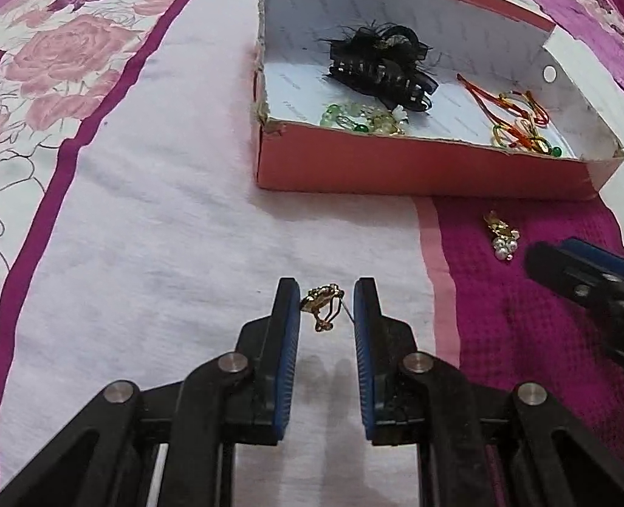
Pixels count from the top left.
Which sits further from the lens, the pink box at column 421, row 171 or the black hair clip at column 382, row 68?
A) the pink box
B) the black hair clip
B) the black hair clip
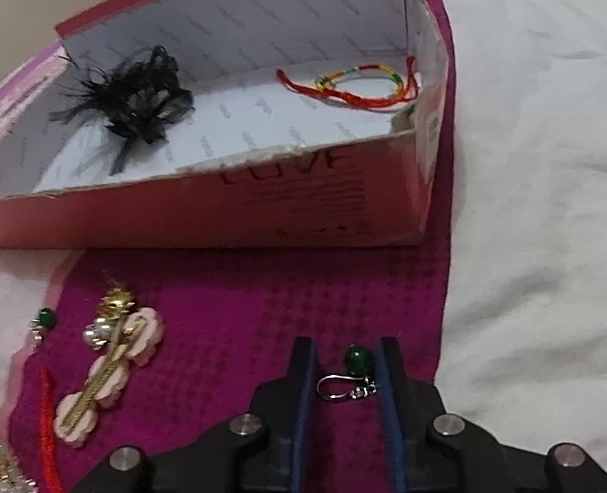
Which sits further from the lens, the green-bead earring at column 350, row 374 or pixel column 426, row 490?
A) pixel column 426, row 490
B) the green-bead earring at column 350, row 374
B) the green-bead earring at column 350, row 374
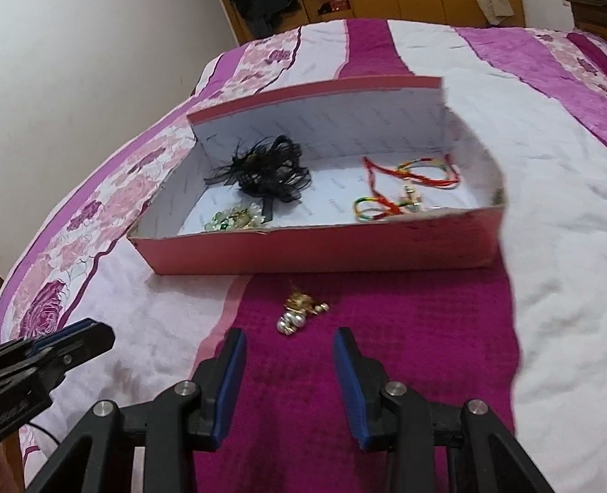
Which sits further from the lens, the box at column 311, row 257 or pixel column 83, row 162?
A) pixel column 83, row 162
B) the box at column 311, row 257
A) pixel column 83, row 162
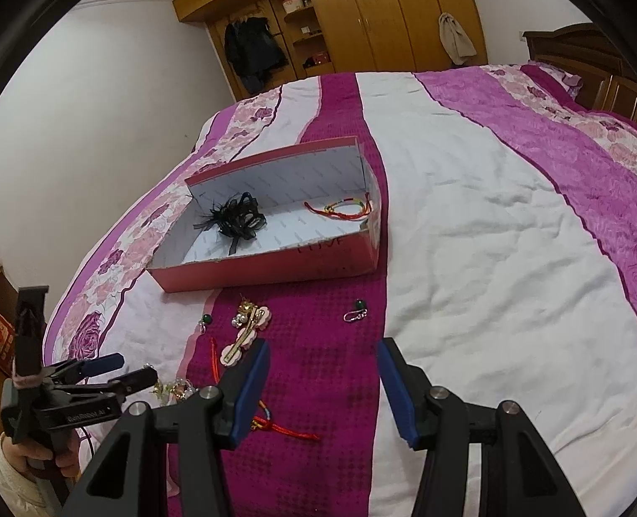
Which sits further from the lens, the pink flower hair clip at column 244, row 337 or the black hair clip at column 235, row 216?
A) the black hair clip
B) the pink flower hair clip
A) the black hair clip
